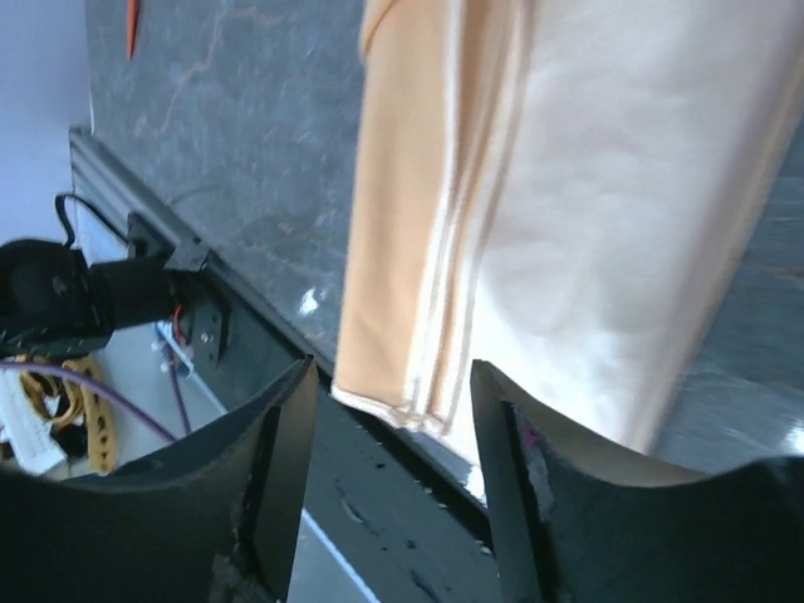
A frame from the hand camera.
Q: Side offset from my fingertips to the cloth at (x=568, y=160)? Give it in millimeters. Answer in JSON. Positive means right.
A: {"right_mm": 67}
